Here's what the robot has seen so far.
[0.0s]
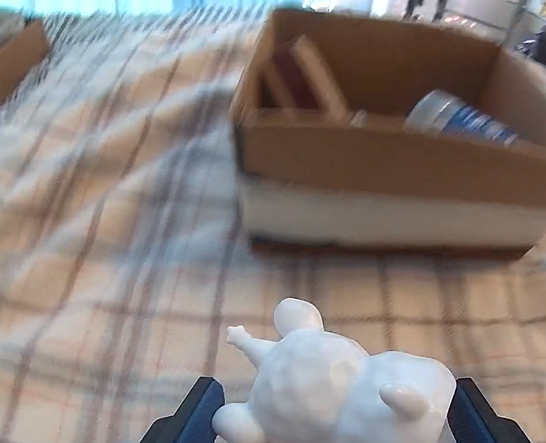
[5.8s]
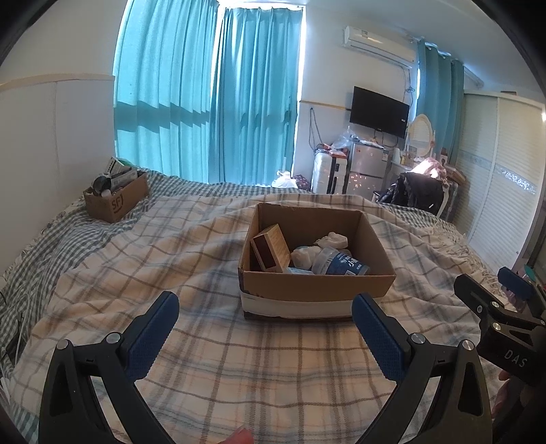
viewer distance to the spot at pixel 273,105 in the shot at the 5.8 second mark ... 2.021 m
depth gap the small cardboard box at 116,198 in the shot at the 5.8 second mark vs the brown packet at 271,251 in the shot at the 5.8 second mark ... 0.203 m
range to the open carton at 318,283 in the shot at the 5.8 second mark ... 0.250 m
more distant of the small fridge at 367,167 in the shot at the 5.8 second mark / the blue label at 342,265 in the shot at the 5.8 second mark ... the small fridge
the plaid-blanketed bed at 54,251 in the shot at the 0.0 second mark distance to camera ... 0.212 m
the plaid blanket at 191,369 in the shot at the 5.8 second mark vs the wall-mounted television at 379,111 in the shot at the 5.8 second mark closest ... the plaid blanket
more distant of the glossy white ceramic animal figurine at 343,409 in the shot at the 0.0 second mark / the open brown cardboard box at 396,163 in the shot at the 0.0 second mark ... the open brown cardboard box
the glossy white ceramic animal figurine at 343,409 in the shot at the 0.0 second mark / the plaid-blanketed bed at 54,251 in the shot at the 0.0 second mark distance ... 0.213 m
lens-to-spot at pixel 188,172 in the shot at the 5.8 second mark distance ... 1.713 m
